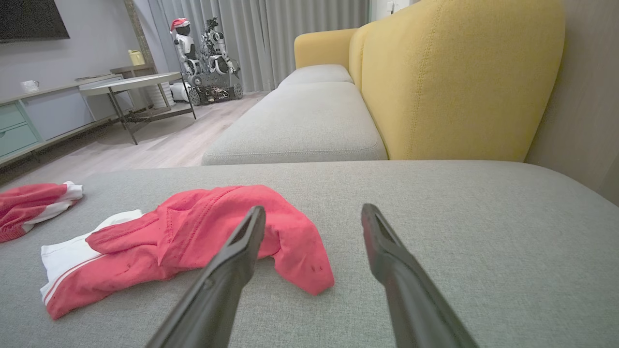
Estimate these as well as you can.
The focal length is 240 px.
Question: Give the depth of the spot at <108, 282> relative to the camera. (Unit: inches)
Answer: 9.6 inches

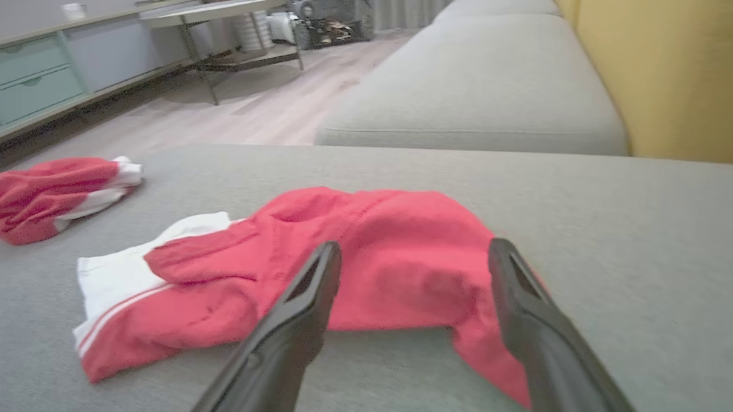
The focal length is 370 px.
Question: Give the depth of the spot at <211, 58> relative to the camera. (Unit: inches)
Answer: 115.9 inches

